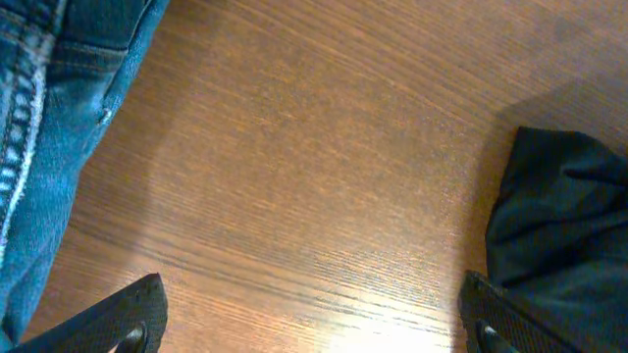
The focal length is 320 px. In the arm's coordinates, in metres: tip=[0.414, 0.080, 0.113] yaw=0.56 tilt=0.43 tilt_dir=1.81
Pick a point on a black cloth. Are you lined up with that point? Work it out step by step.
Black cloth: pixel (556, 231)
Going straight down, the gripper lands at: (286, 217)
Error right in the image ≈ 0.205 m
Error up in the image ≈ -0.013 m
Image right, in the arm's axes = (cos(yaw), sin(yaw)) = (cos(0.56), sin(0.56)) = (0.847, 0.531)
Image up, in the arm's axes = (-sin(yaw), cos(yaw)) = (-0.531, 0.847)
Move = error right * image right + error up * image up = 0.205 * (0.847, 0.531) + (-0.013) * (-0.531, 0.847) = (0.181, 0.098) m
Goal = tip + move = (0.414, 0.080) + (0.181, 0.098) = (0.595, 0.178) m
Distance to move = sqrt(0.181^2 + 0.098^2) = 0.206 m
Lined up (within 0.02 m)? 0.206 >= 0.02, so no
